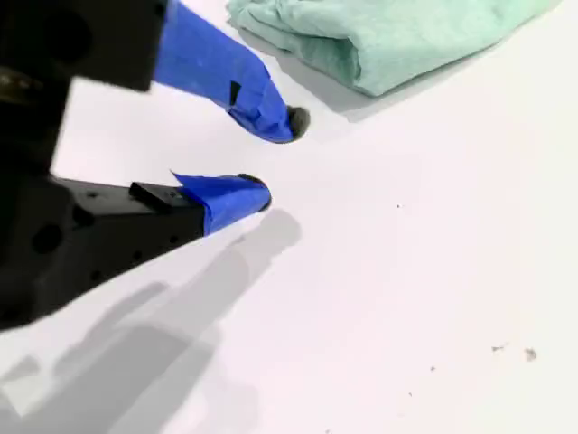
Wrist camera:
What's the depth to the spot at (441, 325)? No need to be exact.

12 centimeters

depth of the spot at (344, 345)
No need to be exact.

12 centimeters

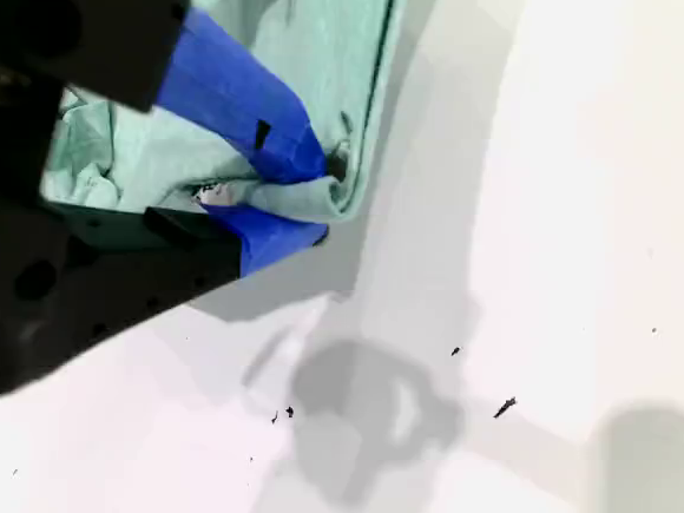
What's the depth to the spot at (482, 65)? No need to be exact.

13 centimeters

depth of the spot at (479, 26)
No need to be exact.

13 centimeters

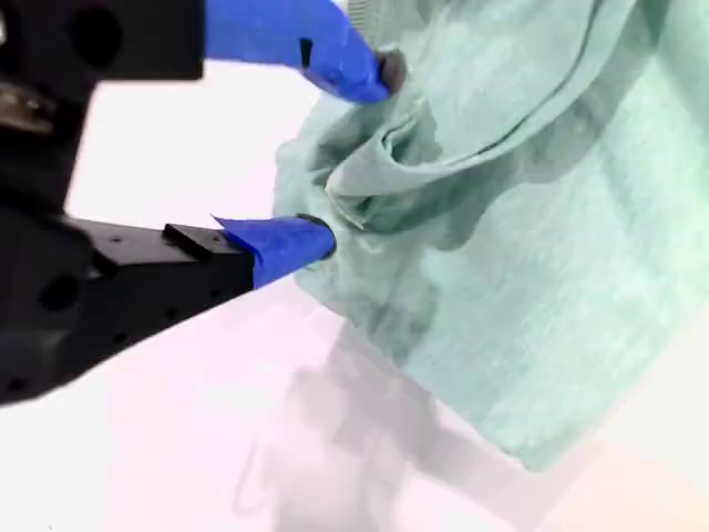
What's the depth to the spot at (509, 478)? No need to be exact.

14 centimeters

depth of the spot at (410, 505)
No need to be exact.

15 centimeters

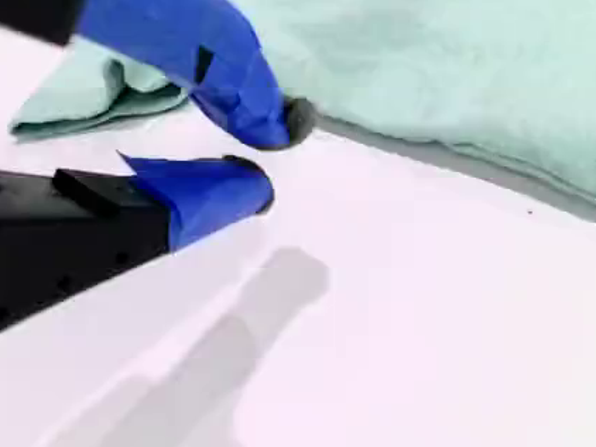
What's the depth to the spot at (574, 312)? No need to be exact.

12 centimeters

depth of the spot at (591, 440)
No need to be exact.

10 centimeters

